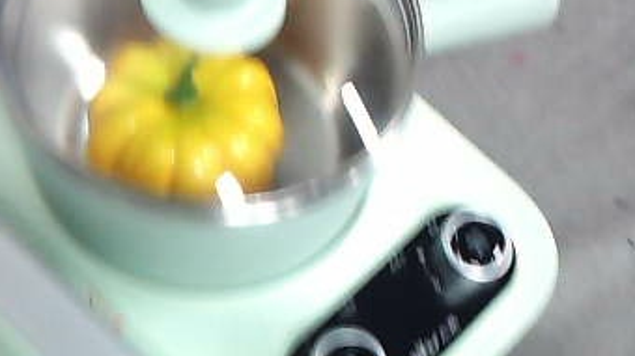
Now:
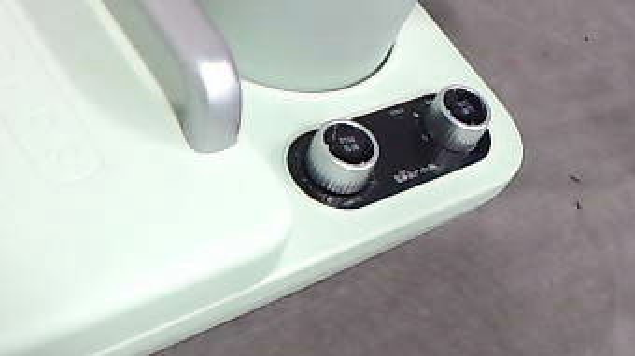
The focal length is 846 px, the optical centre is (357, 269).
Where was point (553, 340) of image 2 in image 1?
out of view
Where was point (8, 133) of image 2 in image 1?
out of view
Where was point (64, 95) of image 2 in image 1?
out of view
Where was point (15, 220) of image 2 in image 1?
out of view
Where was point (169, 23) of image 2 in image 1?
out of view
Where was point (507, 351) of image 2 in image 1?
out of view
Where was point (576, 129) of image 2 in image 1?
[611, 126]
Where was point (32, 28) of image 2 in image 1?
out of view
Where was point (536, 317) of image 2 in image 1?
out of view
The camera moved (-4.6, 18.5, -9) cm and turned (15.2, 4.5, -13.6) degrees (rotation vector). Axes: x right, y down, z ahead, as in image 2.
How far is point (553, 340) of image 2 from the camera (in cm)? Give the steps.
Same point in image 1: out of view, so can't triangulate
Depth ≈ 49.7 cm
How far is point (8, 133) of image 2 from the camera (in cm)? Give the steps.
Same point in image 1: out of view, so can't triangulate
Depth ≈ 33.3 cm
